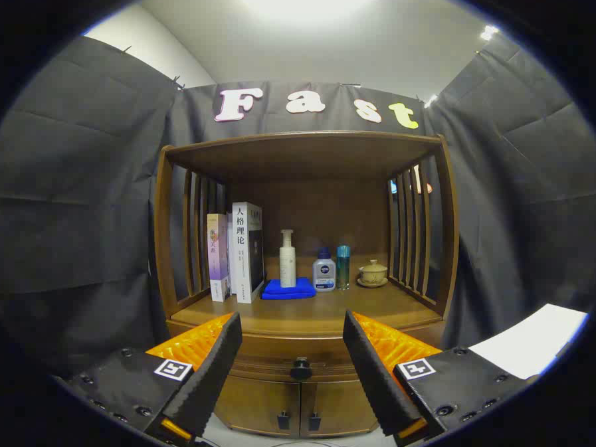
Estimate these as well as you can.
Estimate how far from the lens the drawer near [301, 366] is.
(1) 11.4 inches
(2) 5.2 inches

1

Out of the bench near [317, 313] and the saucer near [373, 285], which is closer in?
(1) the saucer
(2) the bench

2

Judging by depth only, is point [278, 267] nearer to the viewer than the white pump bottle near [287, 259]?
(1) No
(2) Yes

1

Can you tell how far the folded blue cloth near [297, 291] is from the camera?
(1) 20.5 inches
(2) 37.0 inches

1

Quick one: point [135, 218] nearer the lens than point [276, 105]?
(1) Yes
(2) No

1

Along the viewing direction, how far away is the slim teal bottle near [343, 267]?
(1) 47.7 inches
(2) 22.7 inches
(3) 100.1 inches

2

